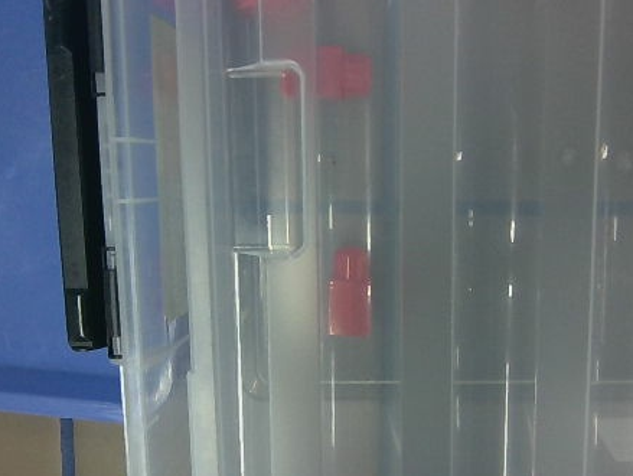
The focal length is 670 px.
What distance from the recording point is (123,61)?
0.969ft

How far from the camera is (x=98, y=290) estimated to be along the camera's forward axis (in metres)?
0.328

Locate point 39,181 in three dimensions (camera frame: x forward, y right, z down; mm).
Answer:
(473, -195, -40)

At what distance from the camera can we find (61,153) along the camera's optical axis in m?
0.325

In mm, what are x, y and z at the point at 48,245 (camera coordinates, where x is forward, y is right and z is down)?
(477, -191, 6)

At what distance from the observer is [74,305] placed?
33.1cm

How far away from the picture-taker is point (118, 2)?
29.4cm

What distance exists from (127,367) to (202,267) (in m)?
0.078

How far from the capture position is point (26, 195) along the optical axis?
47.5cm

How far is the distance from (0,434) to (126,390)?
0.815 ft

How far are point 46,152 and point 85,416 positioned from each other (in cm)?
18.6

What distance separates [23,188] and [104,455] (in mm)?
204

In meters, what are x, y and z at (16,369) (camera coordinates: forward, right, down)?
(0.483, -0.218, 0.096)

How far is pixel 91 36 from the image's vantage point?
0.308 metres

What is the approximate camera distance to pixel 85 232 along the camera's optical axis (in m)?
0.326

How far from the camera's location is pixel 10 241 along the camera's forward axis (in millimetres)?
479
